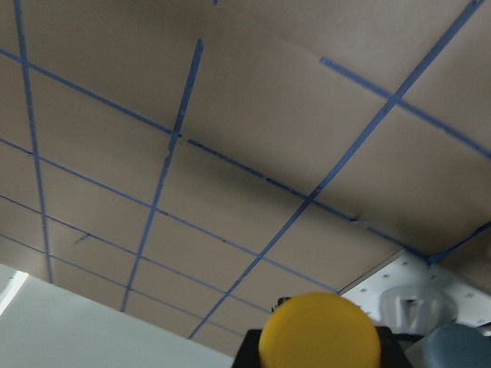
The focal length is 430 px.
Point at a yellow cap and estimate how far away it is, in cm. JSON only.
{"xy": [319, 350], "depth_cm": 13.7}
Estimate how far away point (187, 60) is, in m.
0.550
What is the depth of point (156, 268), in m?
1.075
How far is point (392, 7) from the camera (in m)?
0.436
